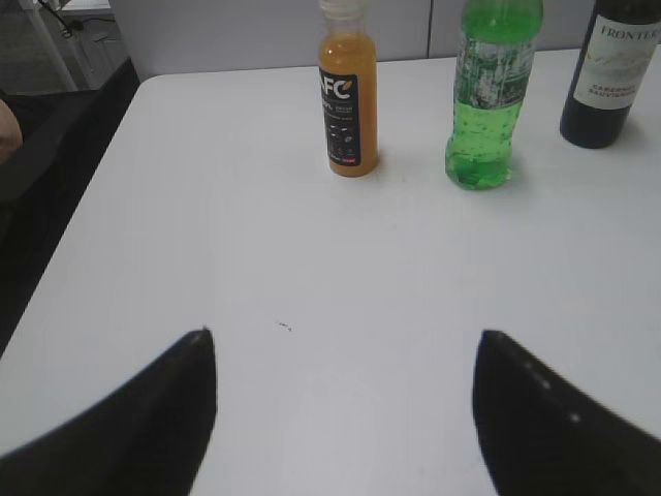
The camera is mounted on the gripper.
Need depth of the surface at (x=335, y=179) from the camera. I need it in cm. Return JSON. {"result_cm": 52.3}
Need depth of the surface at (x=101, y=456) from the camera. I need it in cm. Return JSON. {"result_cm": 7.0}
Need depth of the surface at (x=273, y=57) from the camera. I need it in cm. Return JSON. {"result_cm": 68.1}
